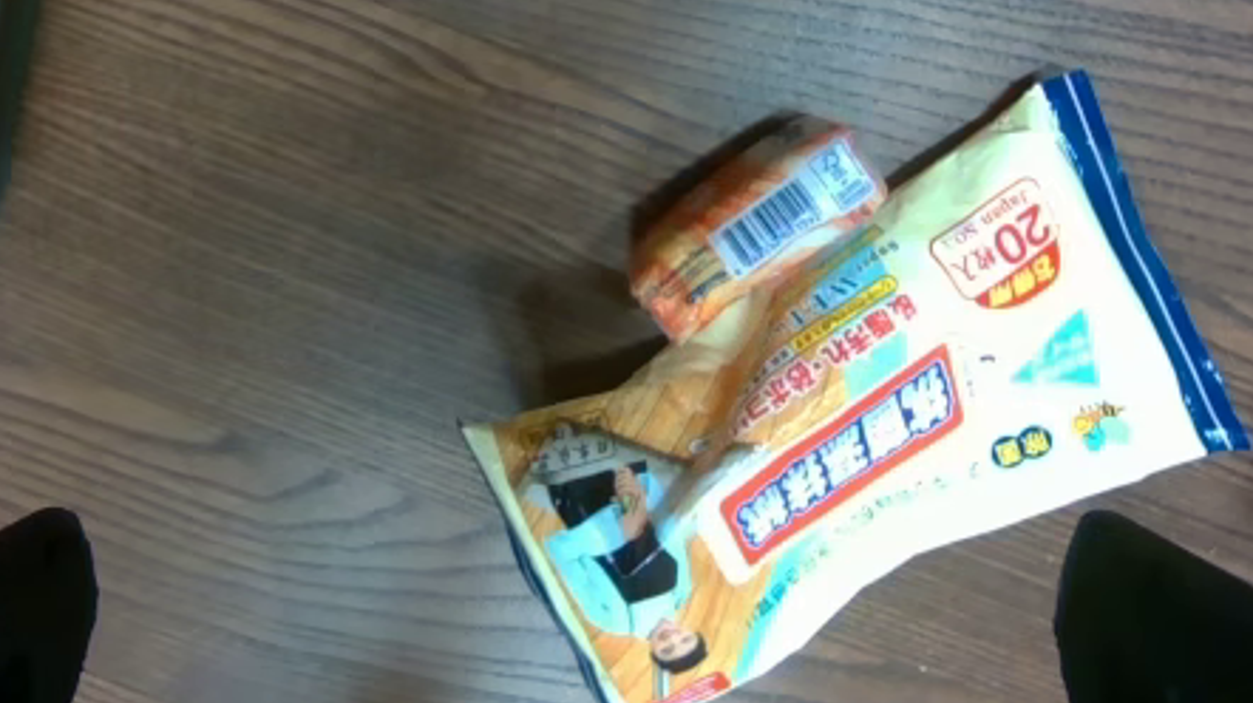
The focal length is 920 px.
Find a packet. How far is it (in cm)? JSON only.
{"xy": [948, 378], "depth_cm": 28.2}
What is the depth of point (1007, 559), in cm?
32.2
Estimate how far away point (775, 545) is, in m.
0.291
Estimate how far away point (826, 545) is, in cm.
30.5
